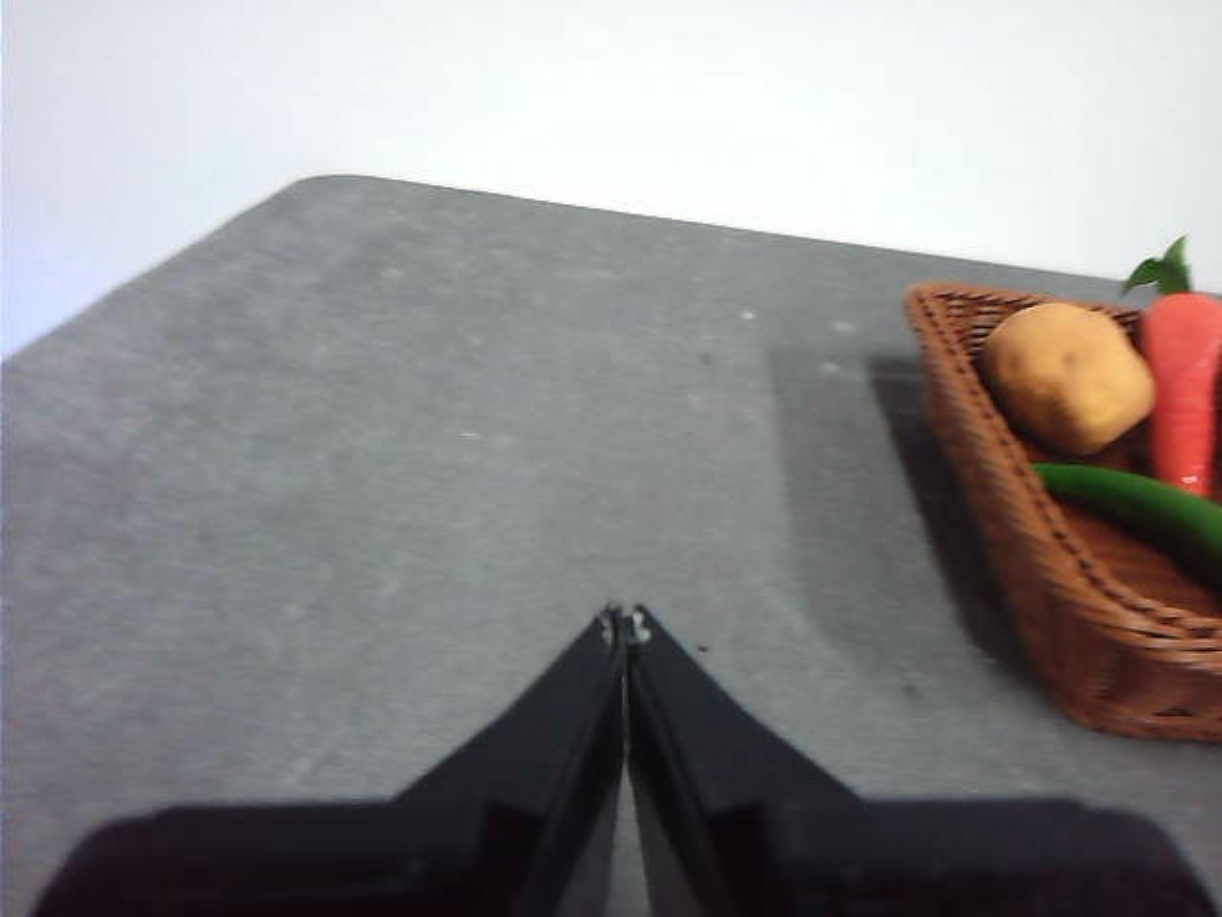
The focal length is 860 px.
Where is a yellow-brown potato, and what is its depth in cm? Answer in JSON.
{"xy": [1066, 377], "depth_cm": 41.0}
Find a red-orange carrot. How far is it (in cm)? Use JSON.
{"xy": [1180, 325], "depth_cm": 44.4}
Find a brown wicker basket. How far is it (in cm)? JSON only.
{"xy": [1121, 635], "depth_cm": 25.0}
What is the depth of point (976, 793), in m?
0.268
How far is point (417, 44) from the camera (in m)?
0.678
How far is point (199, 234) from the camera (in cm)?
75.8
